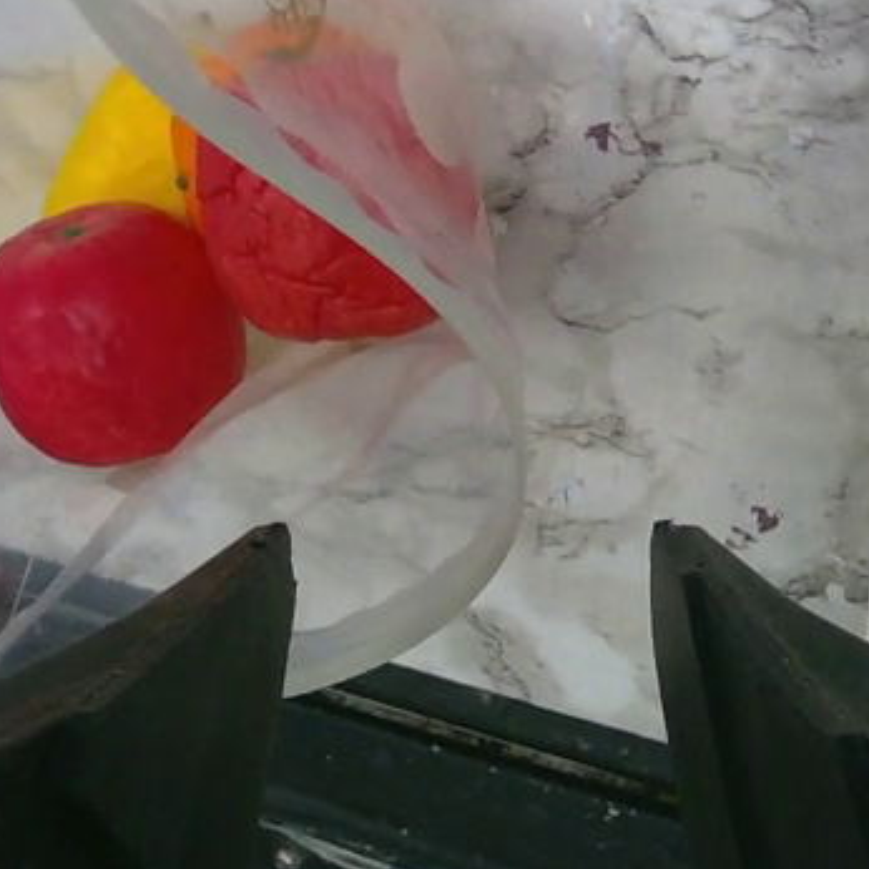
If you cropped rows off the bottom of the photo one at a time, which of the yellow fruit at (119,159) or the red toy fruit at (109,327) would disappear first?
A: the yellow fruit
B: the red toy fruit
B
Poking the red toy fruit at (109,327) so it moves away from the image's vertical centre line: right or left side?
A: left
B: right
B
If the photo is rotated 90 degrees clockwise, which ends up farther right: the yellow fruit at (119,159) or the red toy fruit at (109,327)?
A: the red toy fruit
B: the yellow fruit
B
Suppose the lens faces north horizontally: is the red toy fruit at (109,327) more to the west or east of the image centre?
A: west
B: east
A
